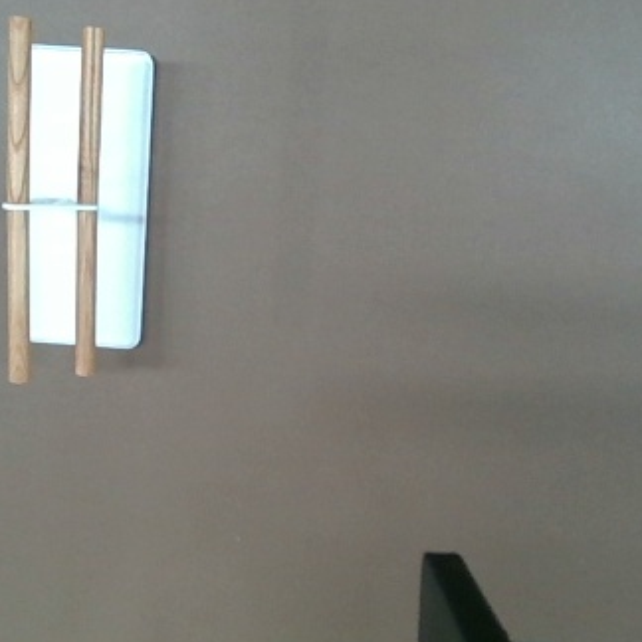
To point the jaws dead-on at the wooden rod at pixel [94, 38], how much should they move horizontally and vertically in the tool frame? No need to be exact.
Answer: 9 centimeters to the left, 21 centimeters up
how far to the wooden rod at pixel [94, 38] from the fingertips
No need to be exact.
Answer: around 43 centimeters
